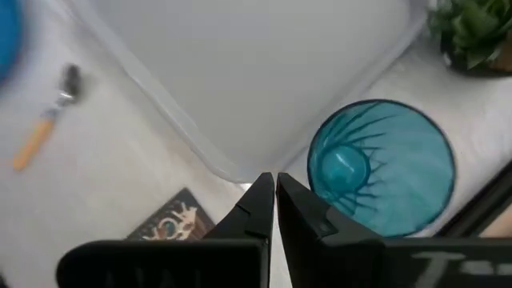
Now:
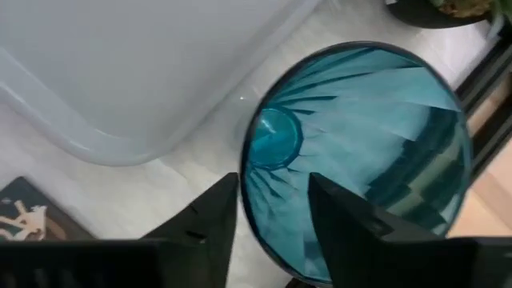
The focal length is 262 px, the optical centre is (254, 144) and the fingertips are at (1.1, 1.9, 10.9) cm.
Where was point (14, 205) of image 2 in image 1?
[180, 204]
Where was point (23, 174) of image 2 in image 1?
[186, 185]
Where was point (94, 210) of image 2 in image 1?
[222, 213]
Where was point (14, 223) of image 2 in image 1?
[179, 216]
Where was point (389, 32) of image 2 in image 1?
[453, 83]
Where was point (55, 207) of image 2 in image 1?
[201, 209]
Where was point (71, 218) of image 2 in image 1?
[209, 217]
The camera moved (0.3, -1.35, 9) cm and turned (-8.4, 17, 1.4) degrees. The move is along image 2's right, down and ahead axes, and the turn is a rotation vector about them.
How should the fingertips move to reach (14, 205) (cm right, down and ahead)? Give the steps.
Same point in image 1: (180, 204)
Lens distortion: small
With the camera's turn undone = (180, 204) rotated by (8.4, -17, -1.4) degrees = (90, 173)
Disparity in x = 90 − 14 = 76 px
Pixels from centre = 90 − 254 = -164 px
Depth = (focal length × move right − pixels from centre × move ahead) ÷ disparity = (262 × 0.3 − (-164) × 9) ÷ 76 = (78.6 − (-1476)) ÷ 76 = 1554.6 ÷ 76 = 20.5 cm
Right of the camera ≈ -19.1 cm
Down from the camera ≈ 4.8 cm
Offset = (right, down, depth) − fingertips = (-19.1, 4.8, 20.5) − (1.1, 1.9, 10.9) = (-20.2, 2.9, 9.6) cm
Between the fingers? no
